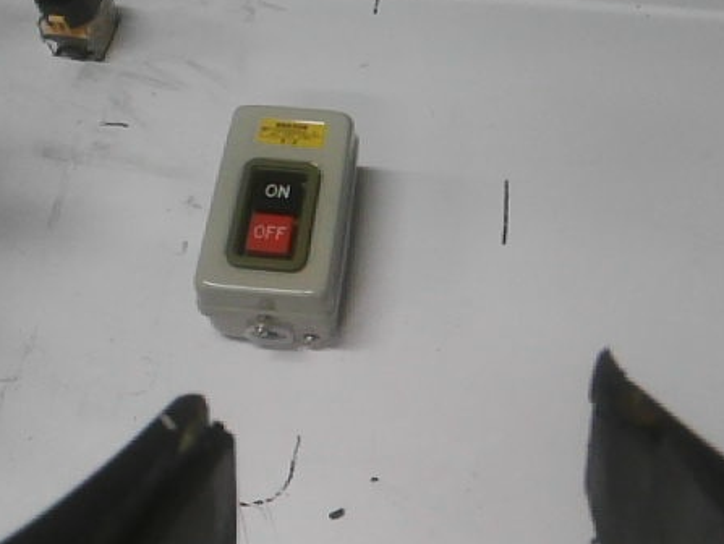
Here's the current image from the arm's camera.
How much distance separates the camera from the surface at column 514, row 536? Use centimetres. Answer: approx. 32.0 centimetres
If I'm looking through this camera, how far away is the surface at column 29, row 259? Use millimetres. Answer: approx. 383 millimetres
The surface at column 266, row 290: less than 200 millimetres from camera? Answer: no
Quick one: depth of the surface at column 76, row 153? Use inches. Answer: approx. 16.2 inches
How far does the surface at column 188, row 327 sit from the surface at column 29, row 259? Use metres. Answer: approx. 0.086 metres
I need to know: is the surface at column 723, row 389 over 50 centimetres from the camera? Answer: no
